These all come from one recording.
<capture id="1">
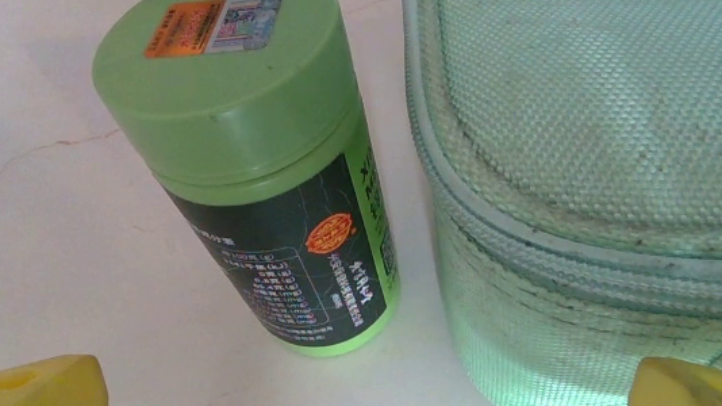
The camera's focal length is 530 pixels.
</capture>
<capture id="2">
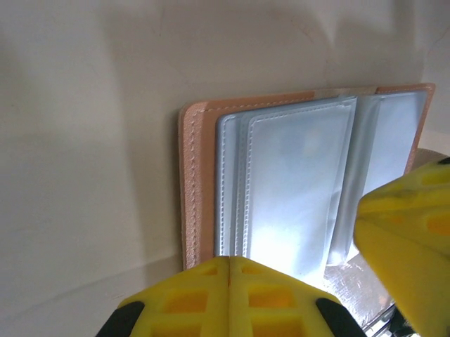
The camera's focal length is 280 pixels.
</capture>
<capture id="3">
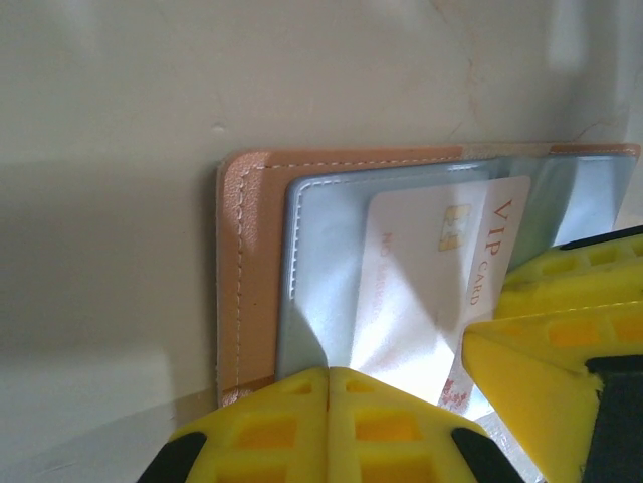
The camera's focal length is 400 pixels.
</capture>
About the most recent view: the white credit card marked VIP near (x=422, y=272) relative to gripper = 1 in right, 1 in up, 1 in forward.
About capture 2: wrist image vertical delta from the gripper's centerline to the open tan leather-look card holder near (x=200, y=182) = 1 in up.
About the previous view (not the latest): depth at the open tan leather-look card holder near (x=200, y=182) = 4 in.
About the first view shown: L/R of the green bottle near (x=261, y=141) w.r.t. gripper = Left.
